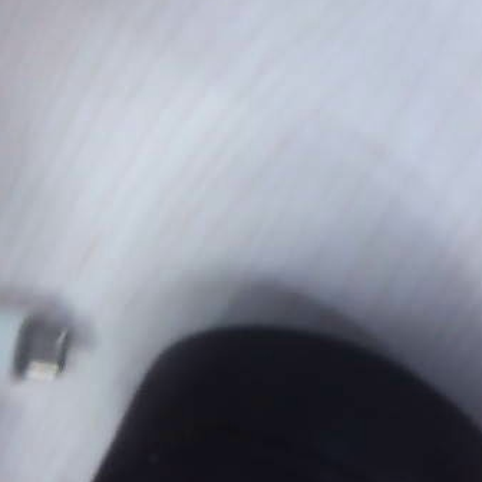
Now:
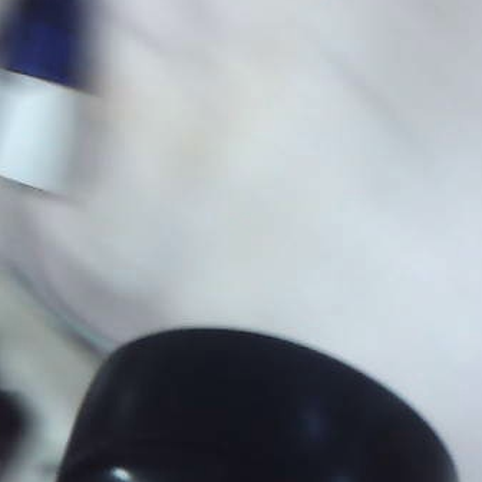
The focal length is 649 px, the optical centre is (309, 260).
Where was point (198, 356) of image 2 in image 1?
on the gripper
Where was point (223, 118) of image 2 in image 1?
out of view
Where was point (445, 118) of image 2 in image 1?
out of view
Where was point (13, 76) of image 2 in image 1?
out of view
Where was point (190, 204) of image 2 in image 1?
out of view
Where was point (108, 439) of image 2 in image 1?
on the gripper
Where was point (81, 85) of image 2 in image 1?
out of view
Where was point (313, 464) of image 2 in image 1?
on the gripper
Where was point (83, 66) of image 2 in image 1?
out of view
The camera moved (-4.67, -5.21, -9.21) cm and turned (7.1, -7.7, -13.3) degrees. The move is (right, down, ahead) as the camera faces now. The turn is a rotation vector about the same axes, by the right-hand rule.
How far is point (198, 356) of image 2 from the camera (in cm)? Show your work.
In image 1: it moves with the camera, so can't triangulate
Depth ≈ 8.2 cm
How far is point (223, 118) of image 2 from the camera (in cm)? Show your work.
In image 1: out of view, so can't triangulate
Depth ≈ 22.0 cm
